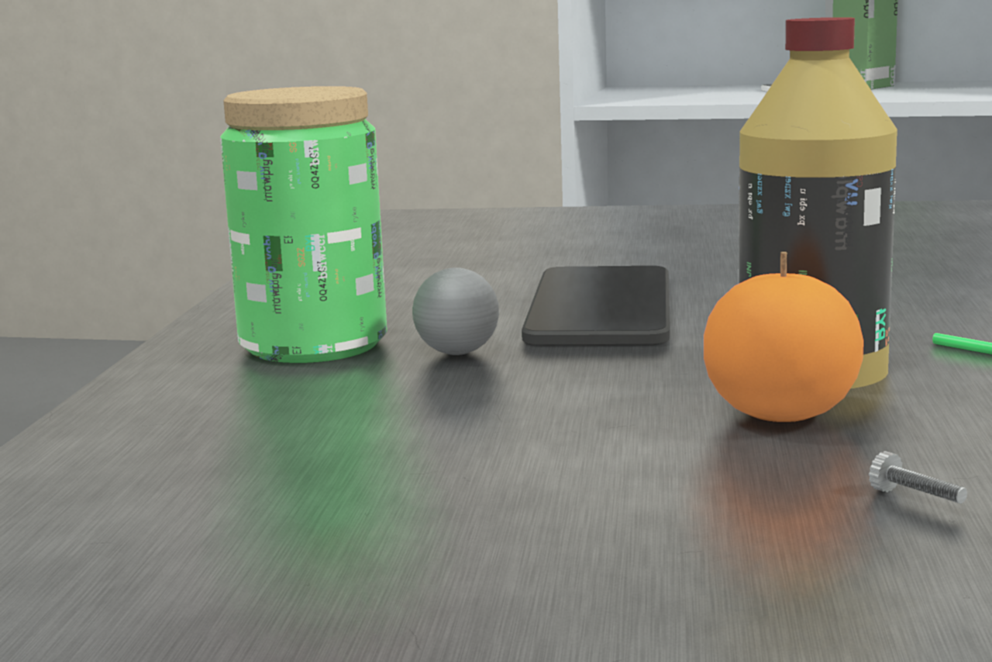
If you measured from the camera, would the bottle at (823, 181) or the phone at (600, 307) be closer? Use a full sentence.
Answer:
Depth-wise, of the bottle at (823, 181) and the phone at (600, 307), the nearer is the bottle.
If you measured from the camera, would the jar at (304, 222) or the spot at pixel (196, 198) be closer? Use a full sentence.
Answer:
Depth-wise, of the jar at (304, 222) and the spot at pixel (196, 198), the nearer is the jar at (304, 222).
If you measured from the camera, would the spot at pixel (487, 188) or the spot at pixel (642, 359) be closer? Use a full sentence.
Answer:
Depth-wise, of the spot at pixel (487, 188) and the spot at pixel (642, 359), the nearer is the spot at pixel (642, 359).
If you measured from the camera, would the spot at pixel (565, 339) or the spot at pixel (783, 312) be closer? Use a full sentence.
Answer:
Depth-wise, of the spot at pixel (565, 339) and the spot at pixel (783, 312), the nearer is the spot at pixel (783, 312).
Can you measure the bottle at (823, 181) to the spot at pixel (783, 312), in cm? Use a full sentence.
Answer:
Going straight from the bottle at (823, 181) to the spot at pixel (783, 312) covers 7.7 centimeters.
